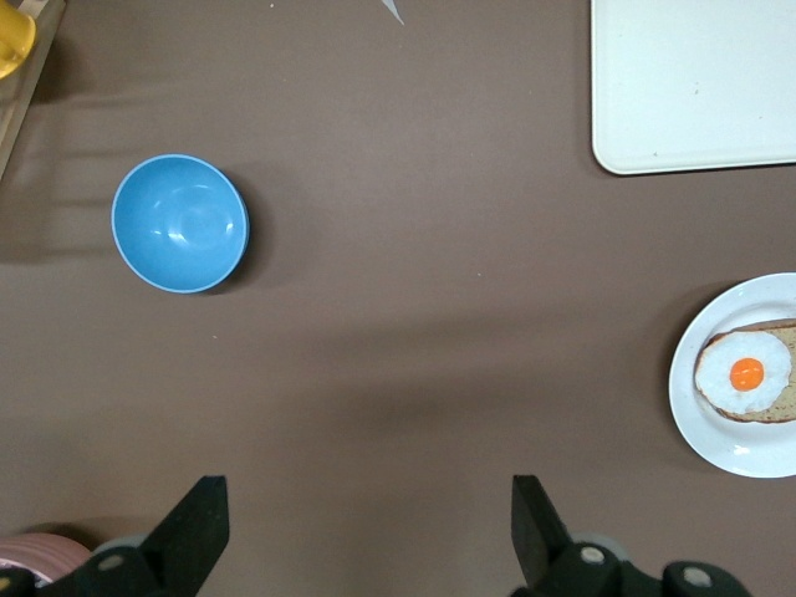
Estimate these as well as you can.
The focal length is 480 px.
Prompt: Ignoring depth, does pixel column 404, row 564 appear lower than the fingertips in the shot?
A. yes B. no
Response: A

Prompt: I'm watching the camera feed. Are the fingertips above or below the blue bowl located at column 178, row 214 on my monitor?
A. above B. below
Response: B

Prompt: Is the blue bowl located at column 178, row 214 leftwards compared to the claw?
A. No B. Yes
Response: B

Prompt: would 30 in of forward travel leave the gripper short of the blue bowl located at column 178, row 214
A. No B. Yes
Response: A

